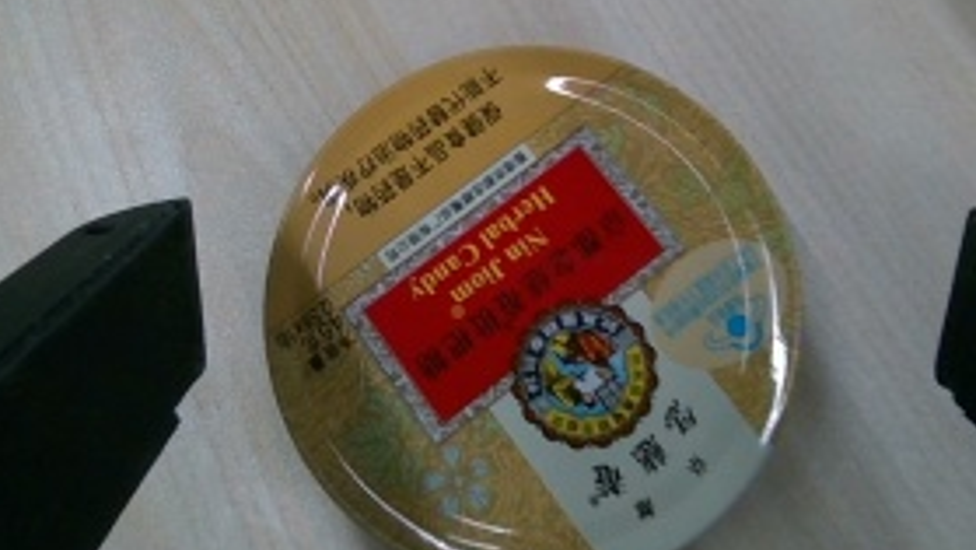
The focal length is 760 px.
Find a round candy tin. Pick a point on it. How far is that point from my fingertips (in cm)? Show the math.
Where the fingertips would meet: at (552, 212), depth ≈ 11.2 cm
Round candy tin: at (536, 306), depth ≈ 9.8 cm
Ahead = object depth - fingertip depth = 9.8 - 11.2 = -1.4 cm
Right of the fingertips ≈ -0.3 cm
Down from the fingertips ≈ 1.1 cm
Distance = sqrt(ahead^2 + right^2 + down^2) = sqrt((-1.4)^2 + (-0.3)^2 + 1.1^2) = 1.8 cm
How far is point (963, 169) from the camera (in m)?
0.123
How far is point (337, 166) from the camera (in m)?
0.103
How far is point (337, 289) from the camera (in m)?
0.100
